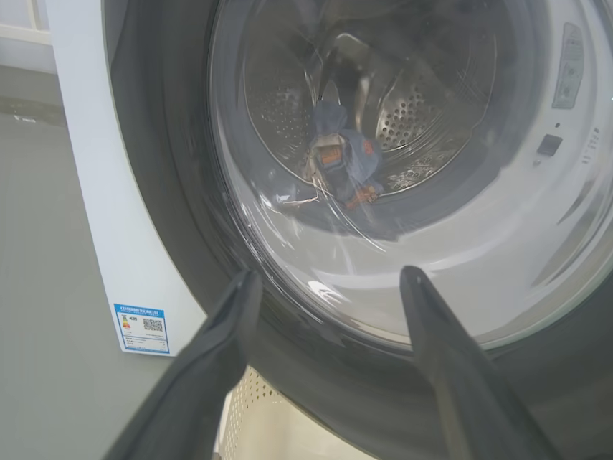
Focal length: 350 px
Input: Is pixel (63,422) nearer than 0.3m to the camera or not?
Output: Nope.
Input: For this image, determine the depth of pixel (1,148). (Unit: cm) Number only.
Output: 93.8
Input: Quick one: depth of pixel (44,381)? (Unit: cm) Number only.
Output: 53.2
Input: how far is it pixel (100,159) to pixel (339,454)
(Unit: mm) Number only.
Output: 494
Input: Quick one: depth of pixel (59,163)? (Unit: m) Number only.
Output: 0.944
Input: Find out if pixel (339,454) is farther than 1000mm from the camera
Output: Nope.
